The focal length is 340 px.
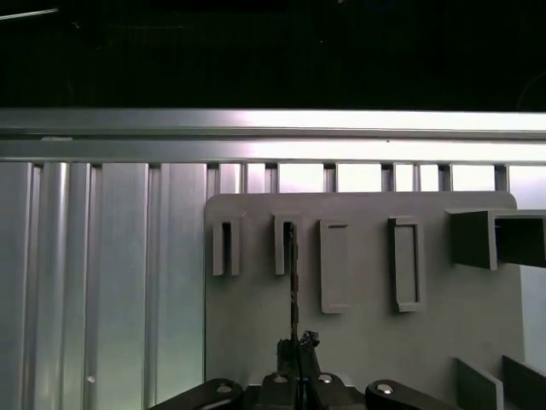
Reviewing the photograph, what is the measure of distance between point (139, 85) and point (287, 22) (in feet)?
1.59

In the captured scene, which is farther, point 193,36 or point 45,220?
point 193,36

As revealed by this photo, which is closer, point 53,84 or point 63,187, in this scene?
point 63,187

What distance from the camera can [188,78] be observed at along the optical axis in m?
1.00

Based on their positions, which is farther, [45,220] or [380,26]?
[380,26]

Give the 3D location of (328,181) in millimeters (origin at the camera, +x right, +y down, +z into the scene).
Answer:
(39, -19, 229)

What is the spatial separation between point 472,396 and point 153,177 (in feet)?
0.79

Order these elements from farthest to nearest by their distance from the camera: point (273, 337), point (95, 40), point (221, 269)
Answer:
point (95, 40), point (273, 337), point (221, 269)

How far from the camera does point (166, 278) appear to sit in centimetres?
22.1

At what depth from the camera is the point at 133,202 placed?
22.3 centimetres

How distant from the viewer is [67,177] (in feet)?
0.73

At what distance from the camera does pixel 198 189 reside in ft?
0.74

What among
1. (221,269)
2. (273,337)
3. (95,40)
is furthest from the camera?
(95,40)

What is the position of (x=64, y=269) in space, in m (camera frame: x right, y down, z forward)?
(-0.137, 0.039, 0.221)

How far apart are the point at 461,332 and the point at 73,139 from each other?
0.29 m

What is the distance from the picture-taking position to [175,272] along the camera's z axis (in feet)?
0.73

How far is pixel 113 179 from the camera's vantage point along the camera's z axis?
0.22 meters

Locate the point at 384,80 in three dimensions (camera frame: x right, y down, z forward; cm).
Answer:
(34.0, -39.0, 101.7)

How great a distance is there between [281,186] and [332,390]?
0.14 m

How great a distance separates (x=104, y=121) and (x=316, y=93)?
872 mm

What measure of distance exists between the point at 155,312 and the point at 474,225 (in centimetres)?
20.5

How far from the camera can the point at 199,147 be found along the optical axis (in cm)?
22.6

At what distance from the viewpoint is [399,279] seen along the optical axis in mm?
210
